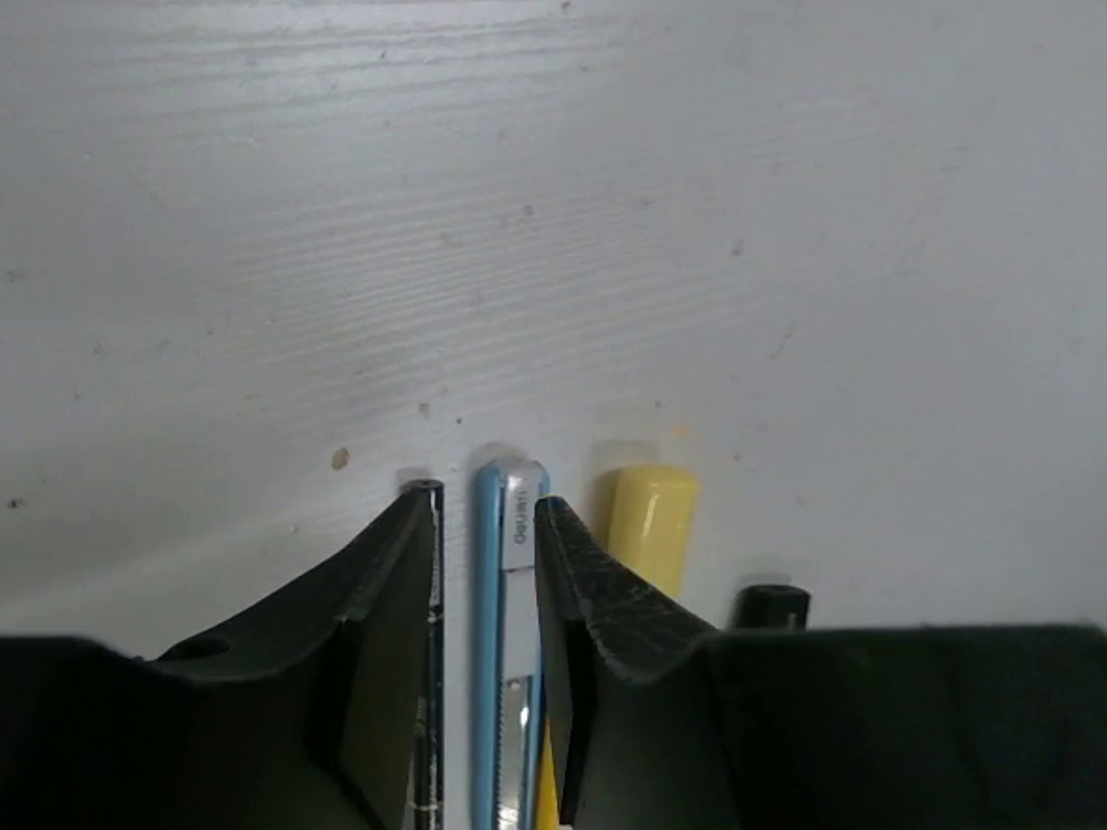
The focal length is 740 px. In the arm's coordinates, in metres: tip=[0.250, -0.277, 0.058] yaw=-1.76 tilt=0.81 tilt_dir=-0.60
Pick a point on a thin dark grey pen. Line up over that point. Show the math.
Thin dark grey pen: at (426, 808)
Going straight down, the gripper lands at: (417, 463)
Gap right in the picture ≈ -0.001 m
Gap up in the picture ≈ -0.103 m
Picture right, in the arm's axes = (cos(yaw), sin(yaw)) = (cos(-1.76), sin(-1.76)) = (-0.188, -0.982)
Picture up, in the arm's axes = (-sin(yaw), cos(yaw)) = (0.982, -0.188)
Move = gap right × picture right + gap up × picture up = -0.001 × (-0.188, -0.982) + (-0.103) × (0.982, -0.188) = (-0.101, 0.020) m
Goal = tip + move = (0.250, -0.277) + (-0.101, 0.020) = (0.149, -0.257) m
Length of the move = √((-0.101)² + 0.020²) = 0.103 m
Lined up before the move (within 0.02 m)? 0.103 ≥ 0.02, so no
